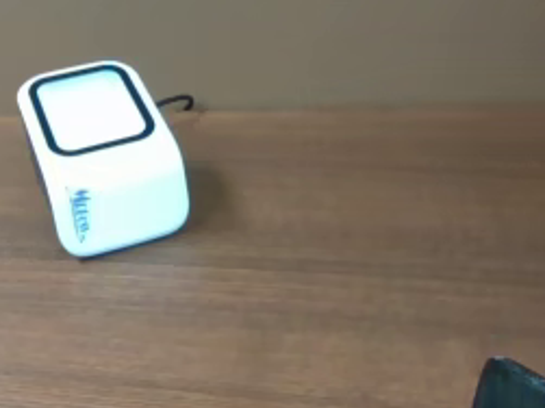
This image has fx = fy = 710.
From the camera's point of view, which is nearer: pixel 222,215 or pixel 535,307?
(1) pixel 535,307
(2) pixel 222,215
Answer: 1
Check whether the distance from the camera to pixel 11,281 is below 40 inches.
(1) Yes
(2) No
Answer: 1
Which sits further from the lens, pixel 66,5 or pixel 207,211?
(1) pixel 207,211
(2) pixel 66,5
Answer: 2
